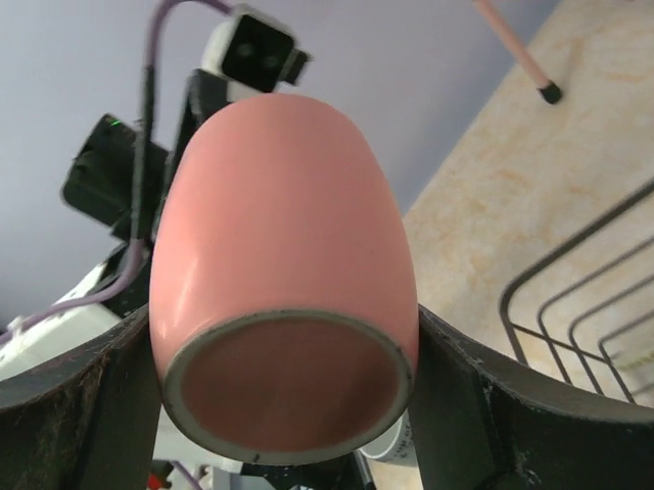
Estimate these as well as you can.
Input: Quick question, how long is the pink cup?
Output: About 4 in.
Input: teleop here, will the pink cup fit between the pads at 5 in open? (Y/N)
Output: Y.
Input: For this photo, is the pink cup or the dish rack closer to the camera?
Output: The pink cup.
